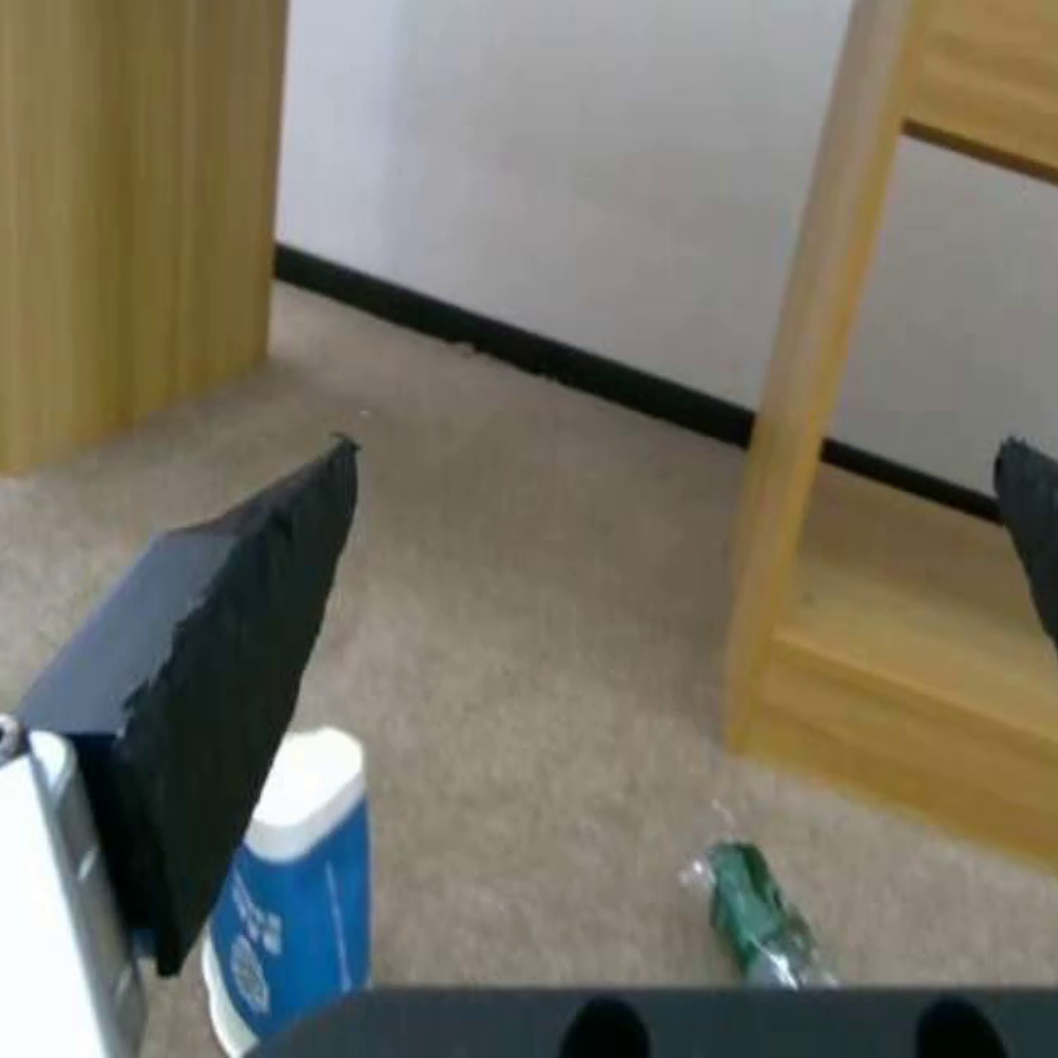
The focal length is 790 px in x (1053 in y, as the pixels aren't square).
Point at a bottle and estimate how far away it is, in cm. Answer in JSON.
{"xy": [754, 914], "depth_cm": 46.9}
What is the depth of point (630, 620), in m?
0.789
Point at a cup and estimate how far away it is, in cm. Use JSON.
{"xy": [290, 879], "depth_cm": 35.6}
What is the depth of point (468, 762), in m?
0.587
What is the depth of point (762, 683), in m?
0.655
